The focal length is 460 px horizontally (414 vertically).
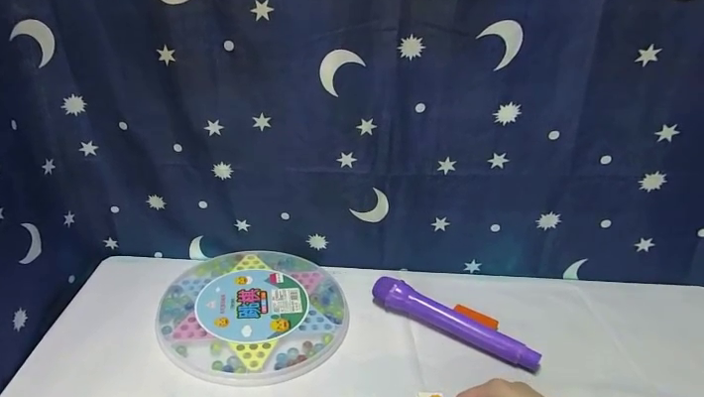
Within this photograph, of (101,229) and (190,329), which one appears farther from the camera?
(101,229)

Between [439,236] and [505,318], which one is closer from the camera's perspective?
[505,318]

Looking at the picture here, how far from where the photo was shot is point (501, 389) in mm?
484

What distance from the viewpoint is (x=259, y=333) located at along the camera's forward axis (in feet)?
2.040

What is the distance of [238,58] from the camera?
0.626 metres

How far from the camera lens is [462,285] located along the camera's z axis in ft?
2.508

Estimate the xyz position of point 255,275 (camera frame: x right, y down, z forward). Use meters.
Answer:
(-0.157, 0.139, 0.737)

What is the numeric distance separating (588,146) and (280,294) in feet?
1.644

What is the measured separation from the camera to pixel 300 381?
57.3 centimetres

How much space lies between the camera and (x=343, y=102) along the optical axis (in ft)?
2.202

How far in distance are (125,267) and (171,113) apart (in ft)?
1.034

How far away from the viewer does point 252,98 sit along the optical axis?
25.92 inches

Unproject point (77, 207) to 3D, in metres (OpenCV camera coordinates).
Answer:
(-0.456, 0.015, 0.712)

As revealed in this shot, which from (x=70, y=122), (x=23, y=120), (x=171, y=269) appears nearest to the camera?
(x=23, y=120)

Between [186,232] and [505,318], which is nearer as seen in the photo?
[505,318]

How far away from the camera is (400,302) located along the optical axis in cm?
69.3

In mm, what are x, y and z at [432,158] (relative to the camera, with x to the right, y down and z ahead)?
(116, -65, 724)

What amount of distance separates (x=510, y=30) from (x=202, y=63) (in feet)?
1.329

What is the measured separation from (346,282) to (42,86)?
0.561m

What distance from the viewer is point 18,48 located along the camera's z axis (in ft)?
1.812

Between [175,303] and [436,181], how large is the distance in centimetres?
44.9

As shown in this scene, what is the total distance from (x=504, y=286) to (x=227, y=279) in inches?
17.25

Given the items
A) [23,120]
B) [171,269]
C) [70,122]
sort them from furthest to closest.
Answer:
[171,269]
[70,122]
[23,120]
